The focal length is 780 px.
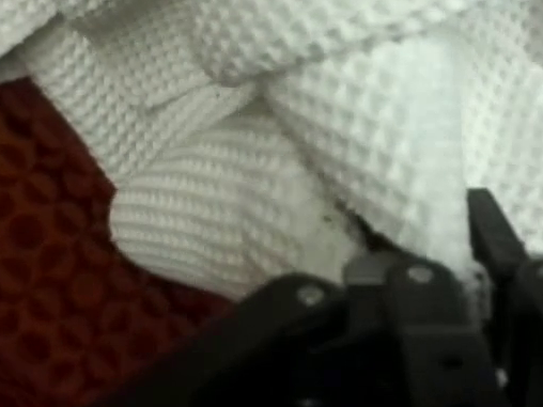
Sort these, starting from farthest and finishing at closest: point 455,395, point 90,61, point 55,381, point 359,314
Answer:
point 55,381, point 90,61, point 359,314, point 455,395

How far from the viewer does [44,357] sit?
0.278 metres

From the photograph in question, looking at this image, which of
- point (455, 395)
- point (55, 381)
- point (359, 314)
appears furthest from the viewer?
point (55, 381)

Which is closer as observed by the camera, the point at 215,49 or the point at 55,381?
the point at 215,49

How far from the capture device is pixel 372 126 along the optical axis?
14.5 centimetres

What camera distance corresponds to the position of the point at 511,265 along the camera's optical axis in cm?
13.5

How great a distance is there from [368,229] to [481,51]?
0.157ft

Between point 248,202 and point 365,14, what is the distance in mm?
52

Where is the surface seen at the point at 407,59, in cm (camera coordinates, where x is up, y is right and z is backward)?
(2.7, 2.6, -14.6)

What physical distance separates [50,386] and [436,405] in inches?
8.38

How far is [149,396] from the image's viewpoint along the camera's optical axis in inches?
3.94

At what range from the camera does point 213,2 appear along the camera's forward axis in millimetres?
151

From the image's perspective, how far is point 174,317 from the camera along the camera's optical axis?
30.8cm

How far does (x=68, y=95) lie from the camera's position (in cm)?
26.5

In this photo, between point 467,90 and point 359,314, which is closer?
point 359,314

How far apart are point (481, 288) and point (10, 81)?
196 millimetres

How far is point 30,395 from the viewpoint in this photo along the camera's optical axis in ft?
0.892

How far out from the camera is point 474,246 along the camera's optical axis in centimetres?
14.6

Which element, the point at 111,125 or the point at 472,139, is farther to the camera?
the point at 111,125

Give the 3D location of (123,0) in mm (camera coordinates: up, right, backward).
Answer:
(61, -44, -233)

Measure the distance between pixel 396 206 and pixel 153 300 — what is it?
17.8cm

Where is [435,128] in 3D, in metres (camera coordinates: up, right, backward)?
(0.014, 0.031, -0.146)

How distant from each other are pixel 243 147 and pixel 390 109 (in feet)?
0.150
